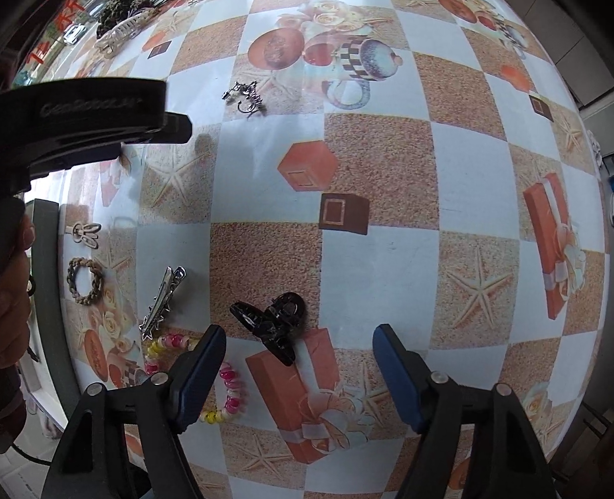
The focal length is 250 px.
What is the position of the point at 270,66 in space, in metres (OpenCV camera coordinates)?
(-0.024, -0.128, 0.135)

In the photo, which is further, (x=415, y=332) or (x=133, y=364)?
(x=133, y=364)

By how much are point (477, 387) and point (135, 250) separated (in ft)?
0.827

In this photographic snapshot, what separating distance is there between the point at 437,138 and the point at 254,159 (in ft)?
0.359

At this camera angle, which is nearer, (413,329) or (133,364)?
(413,329)

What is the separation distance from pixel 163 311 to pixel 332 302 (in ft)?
0.358

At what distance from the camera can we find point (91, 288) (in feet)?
0.492

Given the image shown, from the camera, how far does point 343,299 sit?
126mm

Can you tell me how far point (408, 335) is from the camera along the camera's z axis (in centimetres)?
12.1

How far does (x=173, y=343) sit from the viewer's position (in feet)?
0.427

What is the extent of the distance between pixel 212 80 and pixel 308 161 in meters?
0.105

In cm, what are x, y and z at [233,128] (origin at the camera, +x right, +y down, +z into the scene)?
(-4.5, -7.7, 13.6)

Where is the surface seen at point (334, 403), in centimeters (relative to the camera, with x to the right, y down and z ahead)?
(1.7, 9.1, 12.5)

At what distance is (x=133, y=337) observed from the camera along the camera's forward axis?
0.143 m

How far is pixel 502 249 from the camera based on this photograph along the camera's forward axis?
0.374 feet

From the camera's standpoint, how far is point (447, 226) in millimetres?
120

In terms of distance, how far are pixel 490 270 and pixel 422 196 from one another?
0.060 metres

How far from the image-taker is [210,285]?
13.5 cm

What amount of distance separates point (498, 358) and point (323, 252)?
0.135 m

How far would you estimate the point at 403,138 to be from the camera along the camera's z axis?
124 mm
